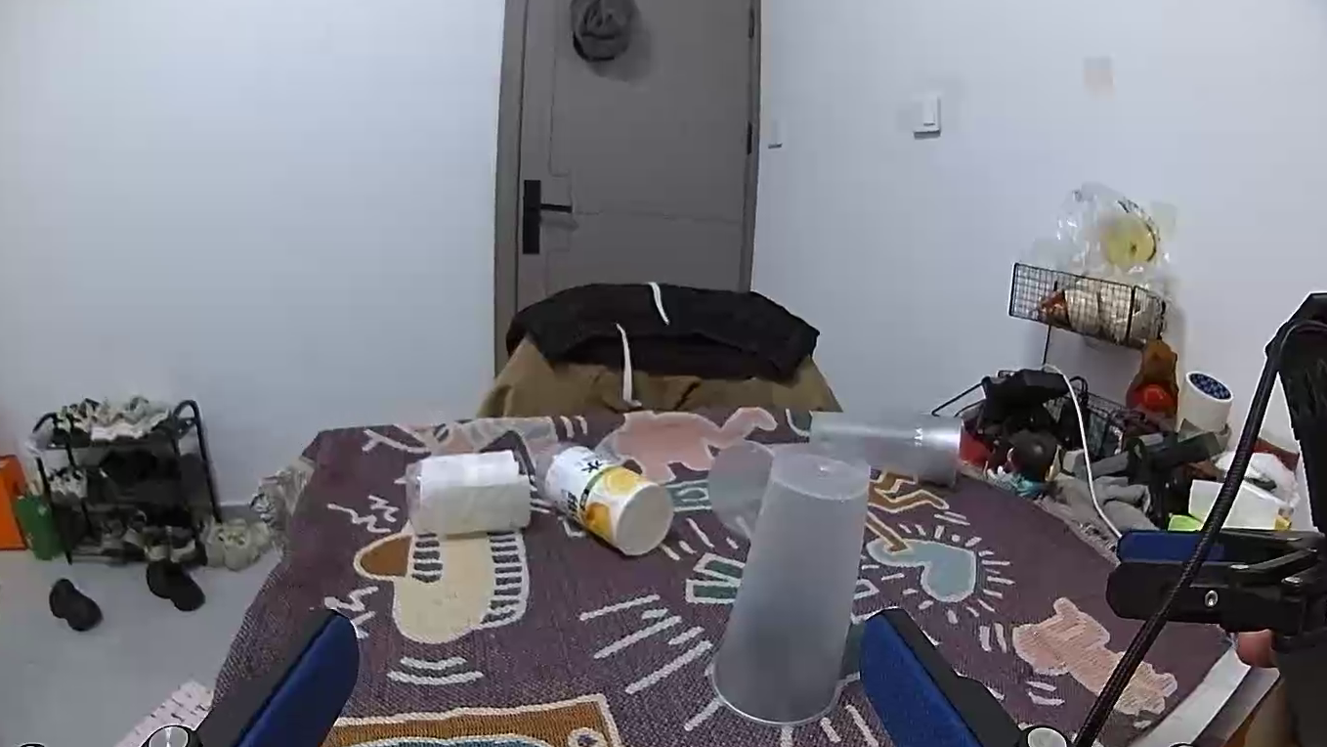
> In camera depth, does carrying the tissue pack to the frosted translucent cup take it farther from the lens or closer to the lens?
closer
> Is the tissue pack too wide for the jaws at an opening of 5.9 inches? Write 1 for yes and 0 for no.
0
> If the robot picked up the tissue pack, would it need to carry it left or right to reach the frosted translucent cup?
right
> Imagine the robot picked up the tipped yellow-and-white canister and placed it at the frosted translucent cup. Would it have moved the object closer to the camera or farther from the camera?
closer
